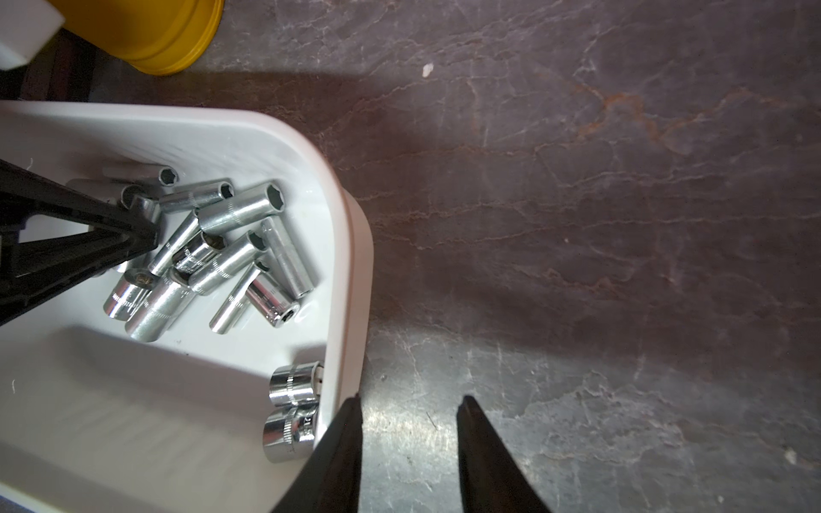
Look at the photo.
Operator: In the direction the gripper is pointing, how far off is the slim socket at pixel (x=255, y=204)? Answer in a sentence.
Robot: The gripper's remaining advance to be level with the slim socket at pixel (x=255, y=204) is 3.8 inches.
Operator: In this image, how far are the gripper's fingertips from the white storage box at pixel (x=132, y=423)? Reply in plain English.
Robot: Straight-line range from the fingertips to the white storage box at pixel (x=132, y=423): 7.2 inches.
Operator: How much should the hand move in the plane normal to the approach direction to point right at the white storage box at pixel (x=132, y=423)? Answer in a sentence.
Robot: The in-plane displacement from the gripper axis to the white storage box at pixel (x=132, y=423) amounts to 6.4 inches left and 2.8 inches down.
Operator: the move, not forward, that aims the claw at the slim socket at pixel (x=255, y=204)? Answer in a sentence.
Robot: Aligning the claw with the slim socket at pixel (x=255, y=204) in the gripper's own frame takes 3.4 inches left and 1.5 inches up.
